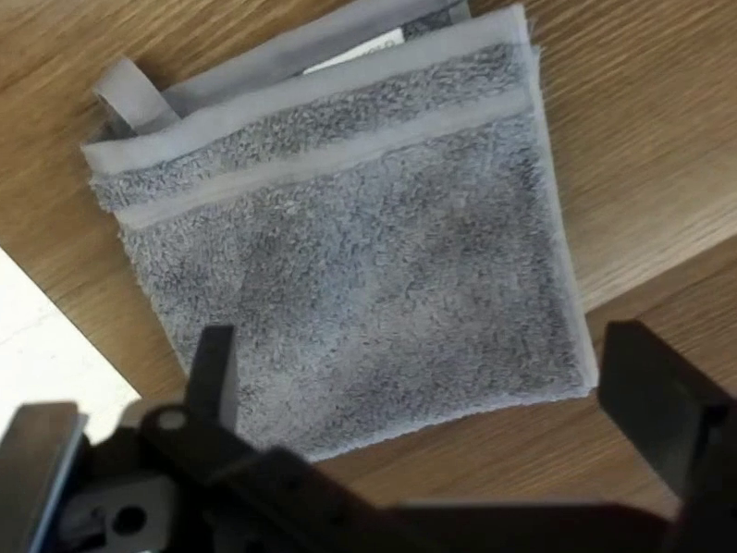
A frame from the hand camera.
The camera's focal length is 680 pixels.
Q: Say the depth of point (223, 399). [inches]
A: I'd say 4.9 in.
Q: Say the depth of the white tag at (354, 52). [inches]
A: I'd say 10.1 in.
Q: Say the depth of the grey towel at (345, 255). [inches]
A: I'd say 10.5 in.
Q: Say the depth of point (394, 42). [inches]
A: I'd say 9.9 in.
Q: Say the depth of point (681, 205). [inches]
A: I'd say 12.0 in.
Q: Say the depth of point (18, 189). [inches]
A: I'd say 10.8 in.
